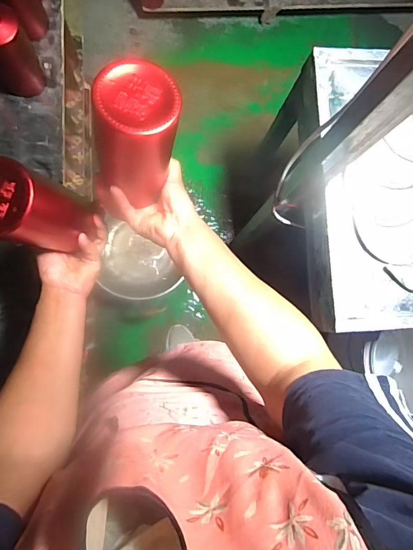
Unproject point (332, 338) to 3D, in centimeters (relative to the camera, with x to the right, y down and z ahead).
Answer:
(37.1, 18.6, 117.6)

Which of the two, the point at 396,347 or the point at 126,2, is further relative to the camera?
the point at 126,2

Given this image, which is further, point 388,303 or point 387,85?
point 388,303

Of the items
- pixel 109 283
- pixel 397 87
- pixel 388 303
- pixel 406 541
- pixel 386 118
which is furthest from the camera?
pixel 109 283

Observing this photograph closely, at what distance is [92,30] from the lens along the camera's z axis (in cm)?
142.7

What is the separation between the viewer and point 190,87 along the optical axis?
1626mm

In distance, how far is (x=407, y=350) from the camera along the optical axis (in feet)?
4.203

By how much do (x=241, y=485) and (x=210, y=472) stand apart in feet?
0.105

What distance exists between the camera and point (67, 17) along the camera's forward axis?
1.403 meters

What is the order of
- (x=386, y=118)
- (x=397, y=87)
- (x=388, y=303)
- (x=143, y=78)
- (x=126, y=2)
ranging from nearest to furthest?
1. (x=143, y=78)
2. (x=397, y=87)
3. (x=386, y=118)
4. (x=388, y=303)
5. (x=126, y=2)

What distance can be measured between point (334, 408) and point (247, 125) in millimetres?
1281

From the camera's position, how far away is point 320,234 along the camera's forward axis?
0.752 m

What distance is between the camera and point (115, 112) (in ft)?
1.168

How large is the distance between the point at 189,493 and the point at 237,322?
192 mm

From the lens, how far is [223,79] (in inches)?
62.35

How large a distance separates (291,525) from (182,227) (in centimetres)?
33.0

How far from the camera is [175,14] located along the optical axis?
141.6 cm

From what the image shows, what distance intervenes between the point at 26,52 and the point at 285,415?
31.87 inches

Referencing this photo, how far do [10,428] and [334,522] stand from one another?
12.76 inches

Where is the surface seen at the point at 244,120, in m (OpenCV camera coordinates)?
(0.141, -0.567, 1.437)

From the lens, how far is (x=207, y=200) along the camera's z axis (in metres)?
1.407

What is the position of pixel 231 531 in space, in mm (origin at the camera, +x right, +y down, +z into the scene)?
(15, 149, 235)

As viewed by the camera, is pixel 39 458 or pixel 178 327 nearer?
pixel 39 458
